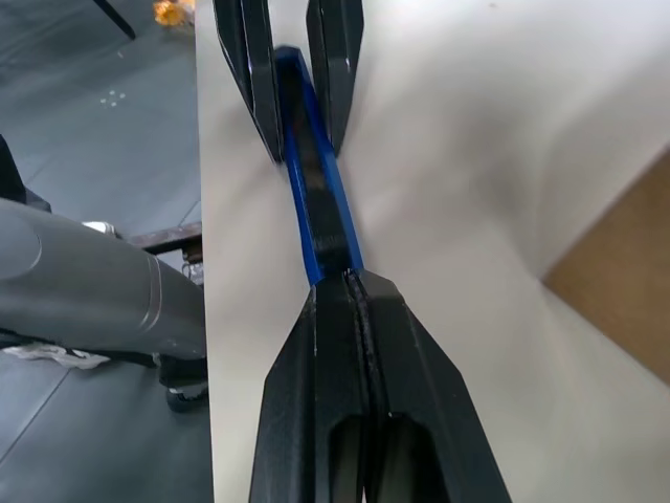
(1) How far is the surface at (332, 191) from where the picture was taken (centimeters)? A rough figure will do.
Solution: 12 centimeters.
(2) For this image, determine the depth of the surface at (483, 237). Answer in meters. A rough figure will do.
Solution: 0.12 meters.
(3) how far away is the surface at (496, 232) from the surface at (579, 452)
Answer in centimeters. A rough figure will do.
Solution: 6 centimeters.
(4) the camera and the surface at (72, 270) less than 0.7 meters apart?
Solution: Yes.
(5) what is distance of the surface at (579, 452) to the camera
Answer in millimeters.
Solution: 86 millimeters.
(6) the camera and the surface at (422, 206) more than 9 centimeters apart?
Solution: Yes.
